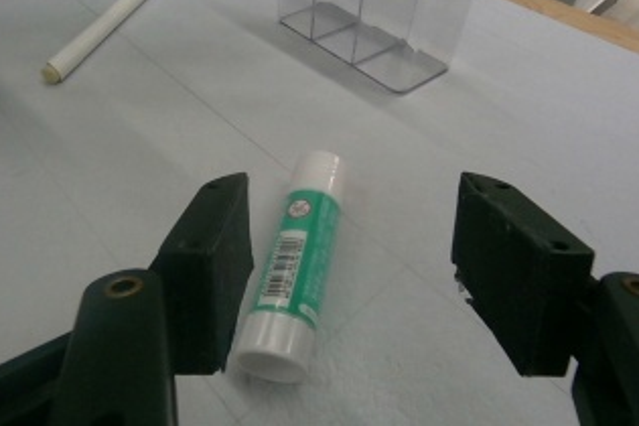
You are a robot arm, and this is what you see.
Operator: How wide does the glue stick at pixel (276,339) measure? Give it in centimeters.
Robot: 2.3
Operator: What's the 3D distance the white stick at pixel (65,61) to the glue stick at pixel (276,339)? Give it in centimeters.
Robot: 22.6
